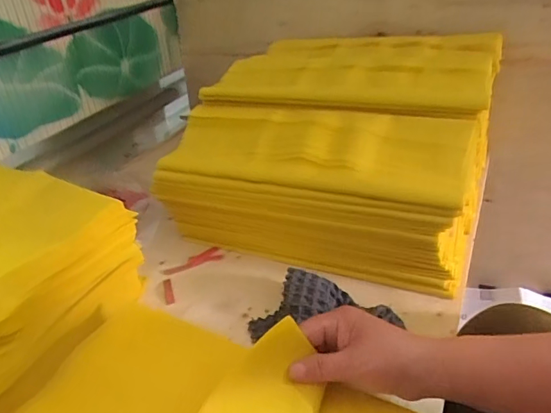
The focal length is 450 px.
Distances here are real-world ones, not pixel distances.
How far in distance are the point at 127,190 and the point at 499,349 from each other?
599 mm

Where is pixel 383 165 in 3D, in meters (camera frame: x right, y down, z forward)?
(0.117, -0.045, 0.502)

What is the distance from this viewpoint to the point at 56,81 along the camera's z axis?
0.716 m

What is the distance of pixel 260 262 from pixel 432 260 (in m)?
0.212

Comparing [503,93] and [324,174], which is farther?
[503,93]

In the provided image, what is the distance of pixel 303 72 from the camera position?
2.037 ft

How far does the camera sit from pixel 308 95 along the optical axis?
1.922 ft

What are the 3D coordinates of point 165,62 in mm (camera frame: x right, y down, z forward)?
(-239, -312, 967)

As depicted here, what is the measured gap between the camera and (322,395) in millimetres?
369

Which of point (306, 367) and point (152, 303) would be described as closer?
point (306, 367)

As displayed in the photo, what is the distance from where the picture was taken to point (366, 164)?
0.503m

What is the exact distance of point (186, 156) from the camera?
58.4cm

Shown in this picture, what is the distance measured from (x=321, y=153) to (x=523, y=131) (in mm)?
443

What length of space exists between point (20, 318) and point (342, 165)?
1.163 feet

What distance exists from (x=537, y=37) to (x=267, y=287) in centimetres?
57.5

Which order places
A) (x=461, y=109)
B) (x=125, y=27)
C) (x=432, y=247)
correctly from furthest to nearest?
(x=125, y=27)
(x=461, y=109)
(x=432, y=247)

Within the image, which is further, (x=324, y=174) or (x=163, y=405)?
(x=324, y=174)

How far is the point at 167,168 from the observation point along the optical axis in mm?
573

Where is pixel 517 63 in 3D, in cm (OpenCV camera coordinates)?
(37.7, -22.5, 74.3)

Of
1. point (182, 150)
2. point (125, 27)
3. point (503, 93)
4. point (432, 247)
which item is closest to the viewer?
point (432, 247)

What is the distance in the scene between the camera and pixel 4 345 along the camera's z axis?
1.290 feet

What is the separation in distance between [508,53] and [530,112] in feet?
0.327

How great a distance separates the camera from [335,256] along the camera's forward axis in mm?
557
